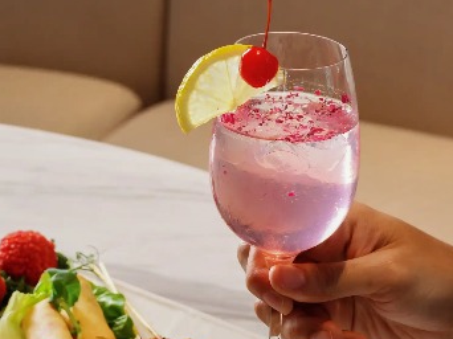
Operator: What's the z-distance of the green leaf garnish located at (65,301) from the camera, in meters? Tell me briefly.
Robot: The distance between the lens and the green leaf garnish located at (65,301) is 1.26 meters.
